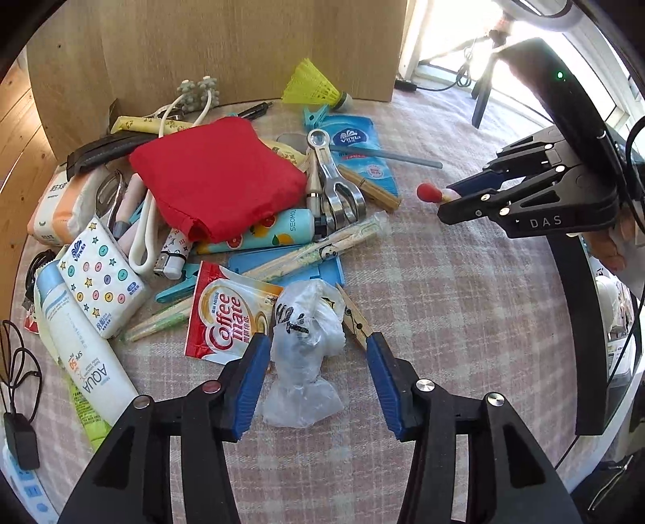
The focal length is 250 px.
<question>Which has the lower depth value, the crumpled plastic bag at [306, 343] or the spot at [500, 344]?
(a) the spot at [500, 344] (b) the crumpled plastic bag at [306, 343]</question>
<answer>(b)</answer>
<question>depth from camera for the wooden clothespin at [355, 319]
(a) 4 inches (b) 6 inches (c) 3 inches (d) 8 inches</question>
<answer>(b)</answer>
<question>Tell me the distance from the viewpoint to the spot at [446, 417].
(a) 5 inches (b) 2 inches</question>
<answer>(b)</answer>
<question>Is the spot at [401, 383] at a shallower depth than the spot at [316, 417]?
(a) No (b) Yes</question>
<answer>(b)</answer>
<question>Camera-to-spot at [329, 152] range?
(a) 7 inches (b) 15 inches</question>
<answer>(a)</answer>
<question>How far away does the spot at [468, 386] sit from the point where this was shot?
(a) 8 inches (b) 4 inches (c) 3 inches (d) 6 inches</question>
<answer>(d)</answer>
